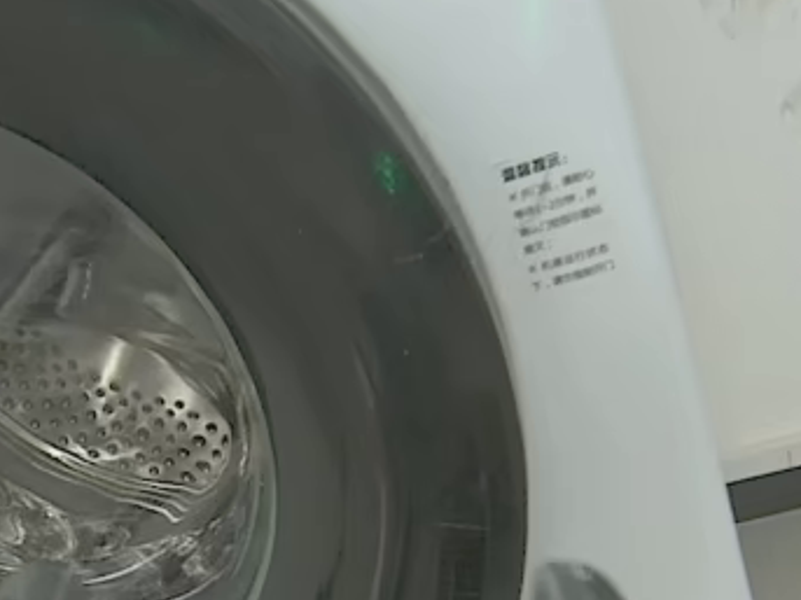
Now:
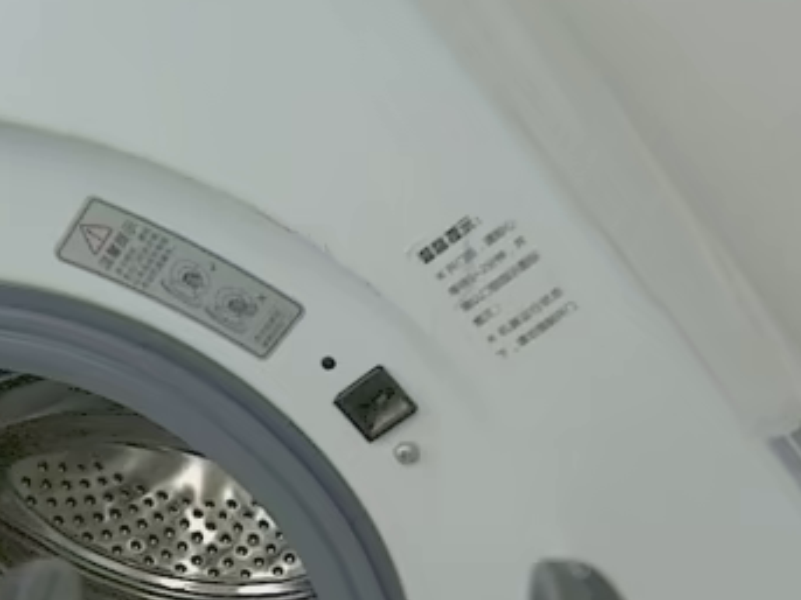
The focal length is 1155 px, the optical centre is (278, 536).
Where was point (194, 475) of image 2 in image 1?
[116, 354]
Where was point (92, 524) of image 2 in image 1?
out of view
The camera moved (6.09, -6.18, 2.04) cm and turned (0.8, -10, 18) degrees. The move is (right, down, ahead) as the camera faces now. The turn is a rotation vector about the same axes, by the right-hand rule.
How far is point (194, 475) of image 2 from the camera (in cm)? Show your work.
In image 1: (116, 354)
Lens distortion: small
Without the rotation = (116, 354) rotated by (-0.8, 10, -18) degrees = (271, 399)
Shift in x = 271 - 194 = 77 px
Pixels from centre = 271 - 278 = -7 px
Depth = (focal length * move right - pixels from centre * move ahead) / shift = (1155 * 6.09 - (-7) * 2.04) / 77 = (7033.95 - (-14.28)) / 77 = 7048.23 / 77 = 91.5 cm
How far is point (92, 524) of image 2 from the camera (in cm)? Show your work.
In image 1: out of view, so can't triangulate
Depth ≈ 95.9 cm
